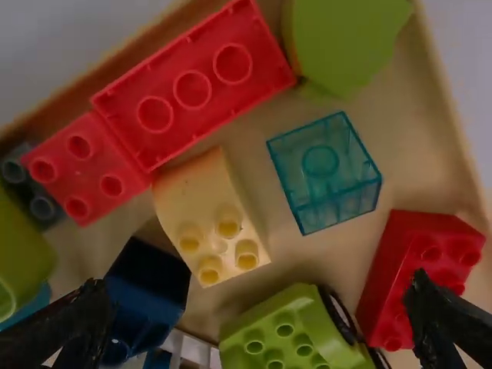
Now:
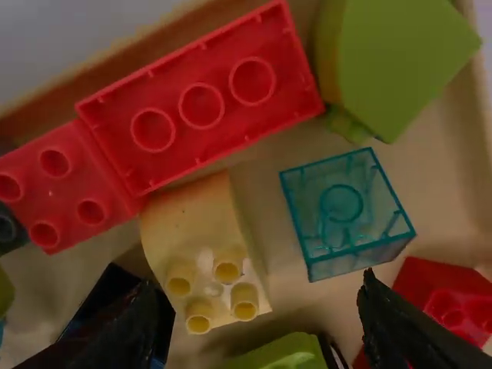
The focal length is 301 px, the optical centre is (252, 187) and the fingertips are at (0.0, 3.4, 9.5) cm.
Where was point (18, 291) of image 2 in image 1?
[60, 260]
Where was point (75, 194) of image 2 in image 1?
[98, 172]
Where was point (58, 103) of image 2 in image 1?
[75, 99]
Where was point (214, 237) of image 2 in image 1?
[215, 201]
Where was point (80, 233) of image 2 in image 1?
[105, 204]
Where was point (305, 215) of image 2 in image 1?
[291, 174]
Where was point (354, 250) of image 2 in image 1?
[331, 196]
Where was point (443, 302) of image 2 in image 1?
[423, 243]
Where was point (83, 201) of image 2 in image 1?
[105, 178]
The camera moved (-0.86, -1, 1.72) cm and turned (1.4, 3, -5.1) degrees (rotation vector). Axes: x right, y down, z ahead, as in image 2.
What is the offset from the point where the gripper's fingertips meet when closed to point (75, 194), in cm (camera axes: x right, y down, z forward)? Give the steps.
Same point in image 1: (98, 172)
Lens distortion: small
Corrected for the turn = (98, 172) rotated by (-1.4, -3, 5.1) degrees = (80, 164)
Parallax in y = 164 - 194 = -30 px
Pixels from centre = 164 - 187 = -23 px
Depth = (focal length · move down - pixels from centre · move ahead) / parallax = (301 · (-1) - (-23) · 1.72) / (-30) = (-301 - (-39.56)) / (-30) = -261.44 / (-30) = 8.7 cm
Right of the camera = (x - centre x) · depth / focal length = (75 - 252) · 8.7 / 301 = -5.1 cm
Down from the camera = (y - centre y) · depth / focal length = (194 - 187) · 8.7 / 301 = 0.2 cm
Offset = (right, down, depth) - fingertips = (-5.1, 0.2, 8.7) - (0.0, 3.4, 9.5) = (-5.1, -3.2, -0.8) cm
Would the fingertips close on that exact spot? no
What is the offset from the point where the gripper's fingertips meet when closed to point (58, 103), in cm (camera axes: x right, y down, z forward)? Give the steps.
Same point in image 1: (75, 99)
Lens distortion: small
Corrected for the turn = (75, 99) rotated by (-1.4, -3, 5.1) degrees = (63, 88)
Parallax in y = 88 - 103 = -15 px
Pixels from centre = 88 - 187 = -99 px
Depth = (focal length · move down - pixels from centre · move ahead) / parallax = (301 · (-1) - (-99) · 1.72) / (-15) = (-301 - (-170.28)) / (-15) = -130.72 / (-15) = 8.7 cm
Right of the camera = (x - centre x) · depth / focal length = (58 - 252) · 8.7 / 301 = -5.6 cm
Down from the camera = (y - centre y) · depth / focal length = (103 - 187) · 8.7 / 301 = -2.4 cm
Offset = (right, down, depth) - fingertips = (-5.6, -2.4, 8.7) - (0.0, 3.4, 9.5) = (-5.6, -5.8, -0.8) cm
Would the fingertips close on that exact spot? no
